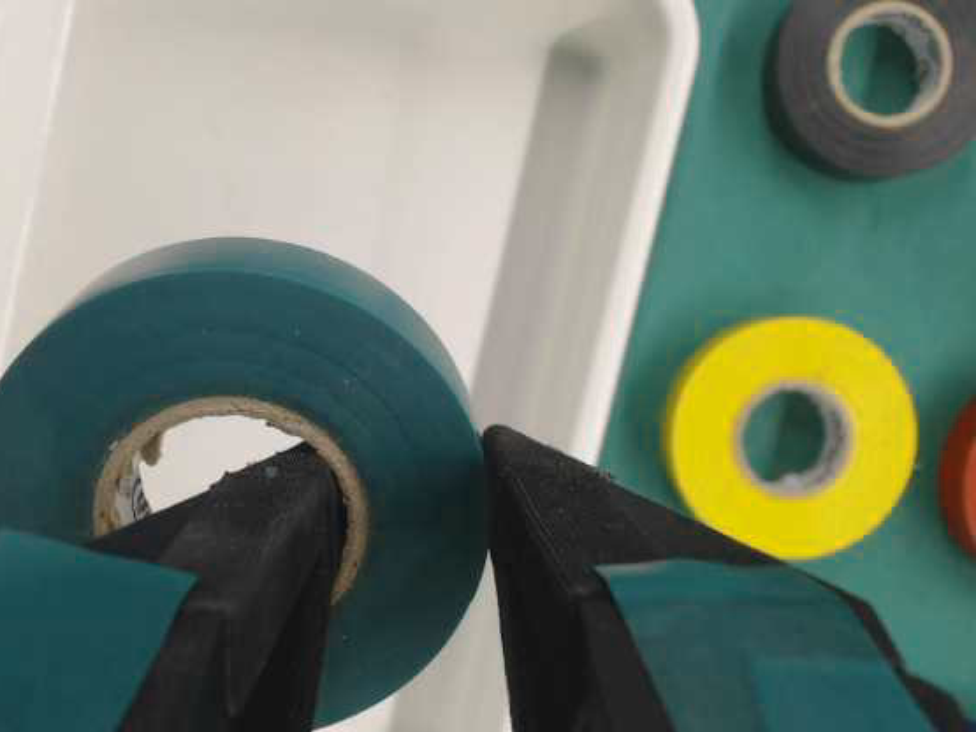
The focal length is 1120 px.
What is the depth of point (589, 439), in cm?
33.8
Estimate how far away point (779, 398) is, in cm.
36.3
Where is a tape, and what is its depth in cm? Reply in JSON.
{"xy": [806, 514], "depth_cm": 35.0}
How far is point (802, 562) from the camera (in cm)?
37.1
